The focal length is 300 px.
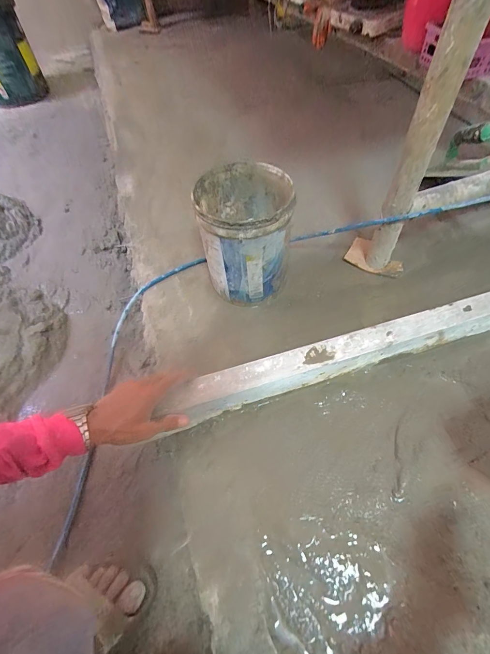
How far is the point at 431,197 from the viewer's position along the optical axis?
1.901 ft

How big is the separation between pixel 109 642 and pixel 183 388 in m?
0.34

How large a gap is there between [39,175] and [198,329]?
0.96 meters

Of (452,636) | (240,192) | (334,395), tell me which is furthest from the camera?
(240,192)

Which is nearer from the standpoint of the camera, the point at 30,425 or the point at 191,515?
the point at 30,425

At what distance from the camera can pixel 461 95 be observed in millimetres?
779

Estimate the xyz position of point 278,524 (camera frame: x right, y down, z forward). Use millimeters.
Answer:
(47, 278, 405)

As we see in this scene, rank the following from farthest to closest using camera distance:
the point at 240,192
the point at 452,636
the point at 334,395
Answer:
the point at 240,192, the point at 334,395, the point at 452,636

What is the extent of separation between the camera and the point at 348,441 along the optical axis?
18.03 inches

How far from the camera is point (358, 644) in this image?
12.93 inches

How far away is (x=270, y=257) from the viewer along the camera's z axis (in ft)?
1.79

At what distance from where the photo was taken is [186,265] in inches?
28.03

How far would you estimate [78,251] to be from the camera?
2.898 ft

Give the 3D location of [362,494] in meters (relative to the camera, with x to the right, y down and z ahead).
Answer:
(0.170, 0.242, 0.413)

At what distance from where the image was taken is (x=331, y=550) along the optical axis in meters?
0.38

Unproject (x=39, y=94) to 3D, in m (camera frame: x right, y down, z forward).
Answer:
(-0.907, -1.026, 1.486)

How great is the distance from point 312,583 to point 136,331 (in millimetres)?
575

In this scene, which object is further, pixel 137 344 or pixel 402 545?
pixel 137 344

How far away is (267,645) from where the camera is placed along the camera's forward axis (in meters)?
0.34

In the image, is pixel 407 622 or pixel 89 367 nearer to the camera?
pixel 407 622

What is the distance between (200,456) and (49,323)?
46.9 cm

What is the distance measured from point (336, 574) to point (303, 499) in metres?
0.10

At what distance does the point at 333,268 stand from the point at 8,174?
1.18 m
